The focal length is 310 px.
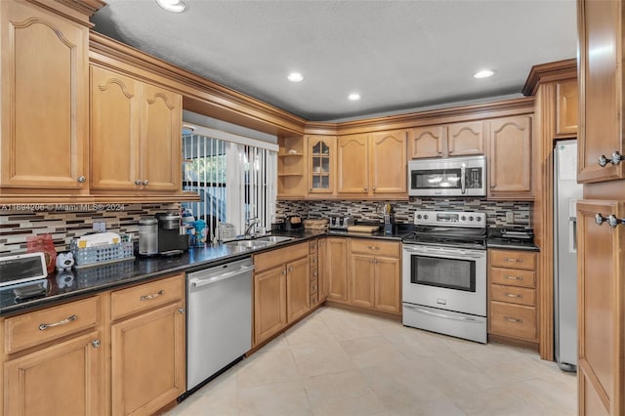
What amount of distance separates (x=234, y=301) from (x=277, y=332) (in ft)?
2.60

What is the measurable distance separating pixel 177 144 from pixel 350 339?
2333 millimetres

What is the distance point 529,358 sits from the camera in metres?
2.66

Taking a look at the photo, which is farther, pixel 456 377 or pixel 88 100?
pixel 456 377

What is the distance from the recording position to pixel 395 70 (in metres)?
2.74

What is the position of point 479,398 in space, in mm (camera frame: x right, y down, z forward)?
(1144, 1304, 2137)

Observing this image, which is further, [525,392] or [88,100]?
[525,392]

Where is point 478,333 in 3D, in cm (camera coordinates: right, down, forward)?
(156, 118, 294)

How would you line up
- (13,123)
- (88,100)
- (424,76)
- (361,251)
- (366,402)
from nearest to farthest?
1. (13,123)
2. (88,100)
3. (366,402)
4. (424,76)
5. (361,251)

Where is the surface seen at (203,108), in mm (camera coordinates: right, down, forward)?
(-967, -880, 2777)

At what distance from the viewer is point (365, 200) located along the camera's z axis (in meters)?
4.12

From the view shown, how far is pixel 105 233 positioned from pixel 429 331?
2.99 metres

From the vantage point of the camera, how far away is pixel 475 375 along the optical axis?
2.42 meters

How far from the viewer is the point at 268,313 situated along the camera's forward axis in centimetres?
287

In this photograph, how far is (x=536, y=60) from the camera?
251 cm

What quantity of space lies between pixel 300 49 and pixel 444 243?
224 centimetres

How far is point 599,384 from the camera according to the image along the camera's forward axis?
3.12 feet

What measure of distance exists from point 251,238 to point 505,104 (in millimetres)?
2978

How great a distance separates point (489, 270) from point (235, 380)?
7.93ft

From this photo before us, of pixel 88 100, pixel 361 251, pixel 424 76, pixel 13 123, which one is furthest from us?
pixel 361 251

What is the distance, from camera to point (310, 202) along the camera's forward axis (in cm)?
462

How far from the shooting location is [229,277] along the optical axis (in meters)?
2.38

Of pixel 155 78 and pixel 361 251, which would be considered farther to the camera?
pixel 361 251
